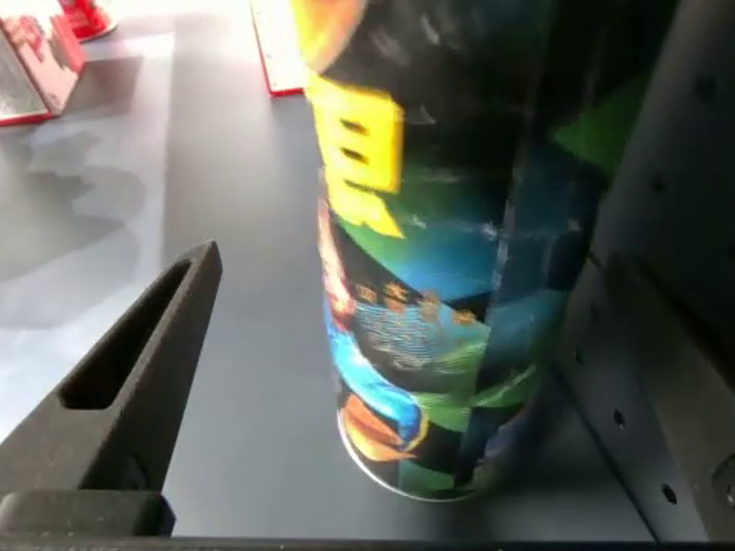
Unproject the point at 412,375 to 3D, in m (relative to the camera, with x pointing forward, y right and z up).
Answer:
(0.111, 0.010, -0.022)

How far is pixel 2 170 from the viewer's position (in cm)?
31.8

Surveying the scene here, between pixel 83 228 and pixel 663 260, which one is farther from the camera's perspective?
pixel 83 228

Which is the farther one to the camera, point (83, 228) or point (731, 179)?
point (83, 228)

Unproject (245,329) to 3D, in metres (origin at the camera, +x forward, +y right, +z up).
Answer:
(0.225, -0.054, -0.024)

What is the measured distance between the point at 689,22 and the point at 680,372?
0.072 m

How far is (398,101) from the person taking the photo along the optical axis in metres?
0.066

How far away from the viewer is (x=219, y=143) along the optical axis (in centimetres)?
32.6

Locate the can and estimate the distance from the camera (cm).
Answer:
(446, 291), 9.0 cm

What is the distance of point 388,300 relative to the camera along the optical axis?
0.096 metres

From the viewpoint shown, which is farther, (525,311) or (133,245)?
(133,245)

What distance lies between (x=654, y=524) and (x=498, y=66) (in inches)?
6.18

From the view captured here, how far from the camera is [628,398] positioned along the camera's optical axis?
0.153m

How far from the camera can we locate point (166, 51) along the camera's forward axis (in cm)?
42.7

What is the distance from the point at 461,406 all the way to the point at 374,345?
27mm

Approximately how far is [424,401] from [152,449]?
0.194 ft

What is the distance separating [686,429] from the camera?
3.51 inches

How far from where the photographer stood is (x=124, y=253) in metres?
0.263
